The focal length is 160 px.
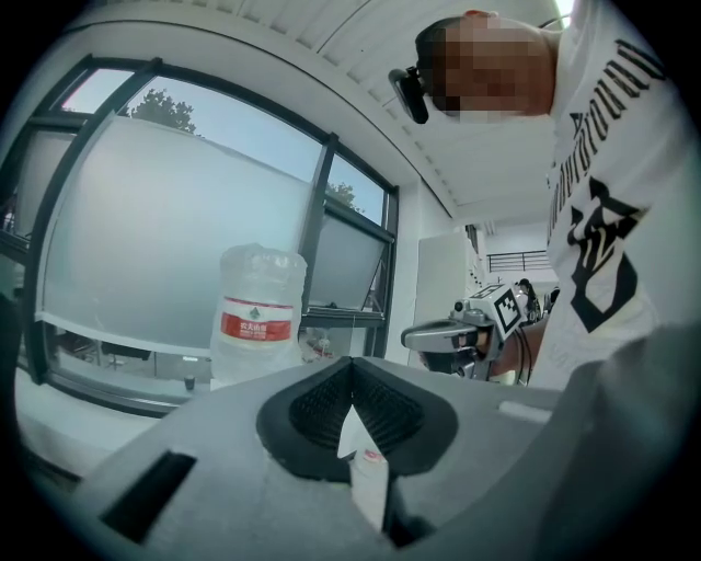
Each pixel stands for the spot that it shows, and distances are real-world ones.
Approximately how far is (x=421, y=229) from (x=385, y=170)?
764 millimetres

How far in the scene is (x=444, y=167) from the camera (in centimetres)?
165.7

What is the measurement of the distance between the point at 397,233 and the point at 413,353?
118.5 centimetres

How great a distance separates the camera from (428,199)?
1.79m

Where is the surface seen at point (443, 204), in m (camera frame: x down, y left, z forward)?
(-1.059, -1.328, 2.084)

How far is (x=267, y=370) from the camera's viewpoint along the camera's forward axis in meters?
0.40

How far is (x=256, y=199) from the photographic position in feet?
2.94

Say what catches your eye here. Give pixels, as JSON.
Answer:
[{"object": "big water bottle", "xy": [256, 315]}, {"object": "small white sachet", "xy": [369, 473]}]

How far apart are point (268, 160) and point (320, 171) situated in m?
0.38

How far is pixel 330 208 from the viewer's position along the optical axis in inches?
45.99

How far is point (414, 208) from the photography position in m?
1.60

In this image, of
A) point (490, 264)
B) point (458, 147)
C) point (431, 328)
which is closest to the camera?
point (431, 328)

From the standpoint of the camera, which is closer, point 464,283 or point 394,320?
point 464,283

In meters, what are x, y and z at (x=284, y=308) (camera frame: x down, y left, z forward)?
(0.086, 0.186, 0.441)

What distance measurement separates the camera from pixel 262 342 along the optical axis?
390mm

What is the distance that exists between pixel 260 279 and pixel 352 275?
1.12m

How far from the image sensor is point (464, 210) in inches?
90.00

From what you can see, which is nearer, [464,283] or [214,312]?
[214,312]
